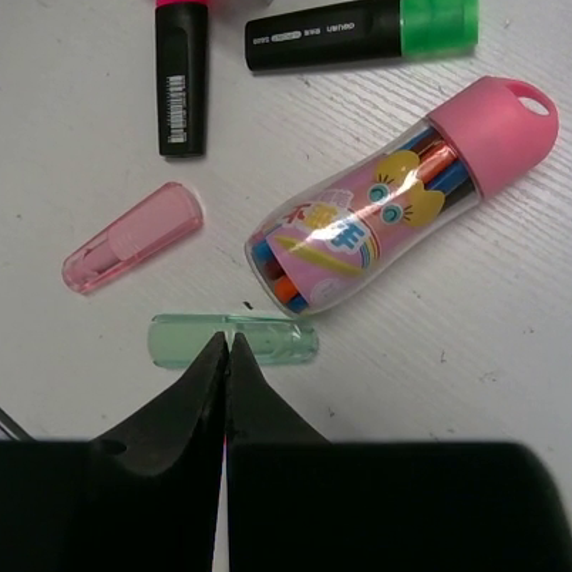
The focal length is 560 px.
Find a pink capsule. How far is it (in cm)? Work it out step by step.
Position in the image: (133, 236)
Endpoints: (116, 219), (146, 260)
Span in the image = sqrt((146 - 116)^2 + (260 - 219)^2) = 51 px
True span ≈ 2.7 cm
Distance from the camera = focal length * true span / span in the image = 560 * 2.7 / 51 = 29.6 cm
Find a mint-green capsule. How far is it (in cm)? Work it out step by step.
Position in the image: (273, 342)
Endpoints: (147, 342), (317, 336)
Span in the image = sqrt((317 - 147)^2 + (342 - 336)^2) = 170 px
True span ≈ 8.7 cm
Distance from the camera = focal length * true span / span in the image = 560 * 8.7 / 170 = 28.7 cm
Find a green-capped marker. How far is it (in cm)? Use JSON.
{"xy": [359, 24], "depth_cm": 24.6}
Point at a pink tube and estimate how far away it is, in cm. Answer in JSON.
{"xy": [396, 202], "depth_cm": 21.8}
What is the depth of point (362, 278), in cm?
22.8
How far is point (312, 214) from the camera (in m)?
0.224
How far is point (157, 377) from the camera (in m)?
0.297
